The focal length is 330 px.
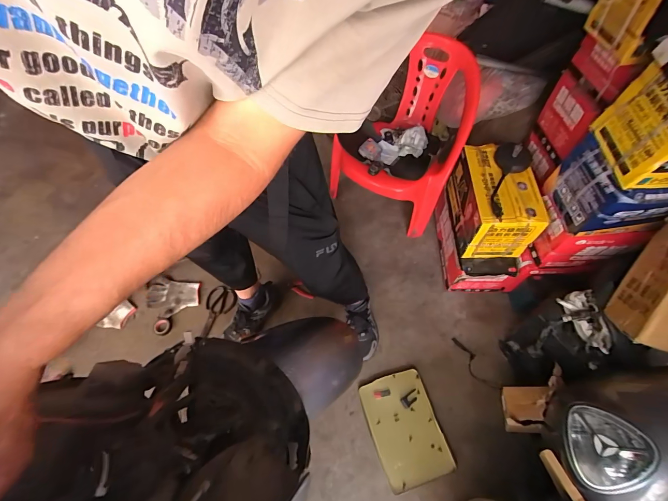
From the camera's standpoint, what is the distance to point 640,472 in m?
0.679

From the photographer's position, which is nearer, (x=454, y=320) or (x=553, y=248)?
(x=553, y=248)

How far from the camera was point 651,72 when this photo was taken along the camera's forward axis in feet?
2.080

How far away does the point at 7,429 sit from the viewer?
22.2 centimetres

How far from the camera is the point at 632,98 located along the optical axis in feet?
2.231

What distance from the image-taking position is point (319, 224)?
1.796ft

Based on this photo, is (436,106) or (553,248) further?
(436,106)

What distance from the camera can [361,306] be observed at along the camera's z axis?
1.087 m

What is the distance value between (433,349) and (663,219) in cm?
70.0

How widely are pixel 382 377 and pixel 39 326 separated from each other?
1005 millimetres

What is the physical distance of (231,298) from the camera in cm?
122.8

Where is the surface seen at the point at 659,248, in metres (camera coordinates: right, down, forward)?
(0.711, -0.004, 0.710)

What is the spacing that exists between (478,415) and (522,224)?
2.038 ft

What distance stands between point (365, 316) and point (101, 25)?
1018 millimetres

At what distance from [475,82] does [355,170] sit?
0.466m

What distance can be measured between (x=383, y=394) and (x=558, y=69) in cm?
121.8

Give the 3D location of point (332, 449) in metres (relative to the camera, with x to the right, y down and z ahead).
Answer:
(-0.004, 0.625, 1.021)

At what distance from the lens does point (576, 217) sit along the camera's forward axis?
0.840m

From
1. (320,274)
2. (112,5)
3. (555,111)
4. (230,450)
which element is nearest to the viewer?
(112,5)

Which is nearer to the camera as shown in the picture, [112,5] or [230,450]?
[112,5]

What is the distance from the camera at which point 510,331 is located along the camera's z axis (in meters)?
1.101

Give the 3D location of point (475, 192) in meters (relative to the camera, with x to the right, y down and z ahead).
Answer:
(0.427, -0.174, 0.980)

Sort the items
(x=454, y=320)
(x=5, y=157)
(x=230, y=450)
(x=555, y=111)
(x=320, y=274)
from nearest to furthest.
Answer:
(x=230, y=450) < (x=320, y=274) < (x=555, y=111) < (x=454, y=320) < (x=5, y=157)
